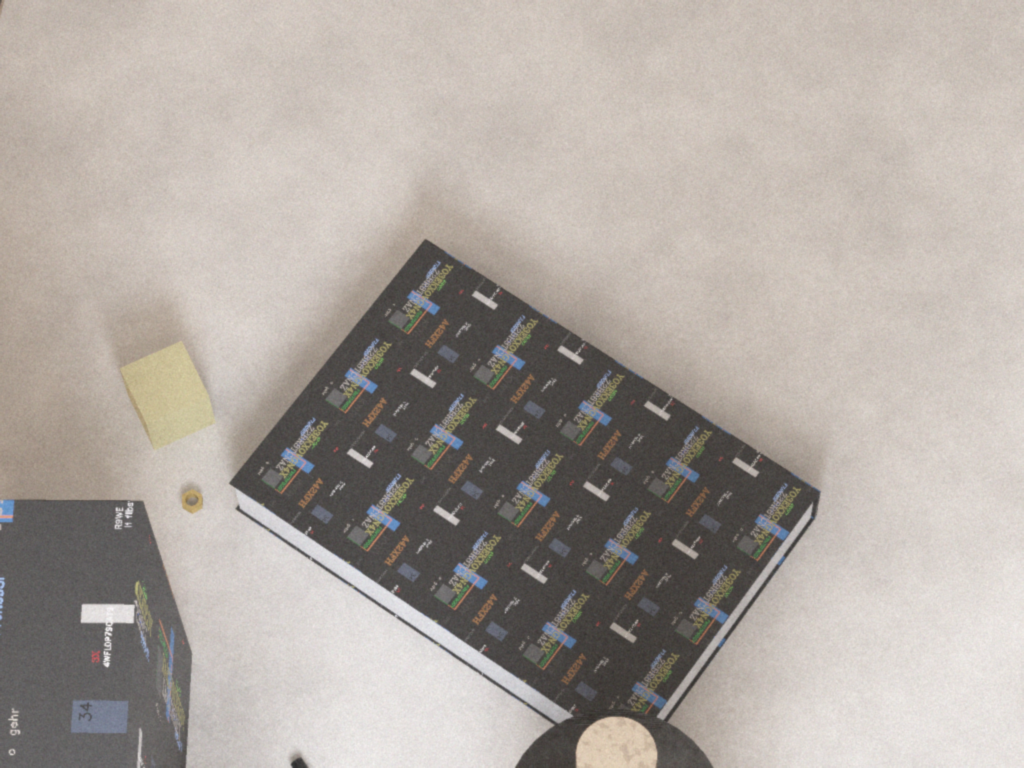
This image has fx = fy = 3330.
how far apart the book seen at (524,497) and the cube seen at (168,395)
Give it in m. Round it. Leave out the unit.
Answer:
0.2
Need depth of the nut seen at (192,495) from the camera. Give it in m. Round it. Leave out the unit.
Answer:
1.6
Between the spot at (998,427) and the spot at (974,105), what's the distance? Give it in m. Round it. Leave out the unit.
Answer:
0.2
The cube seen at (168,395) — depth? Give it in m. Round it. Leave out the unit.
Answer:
1.6
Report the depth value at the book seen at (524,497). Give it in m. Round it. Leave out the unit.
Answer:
1.6
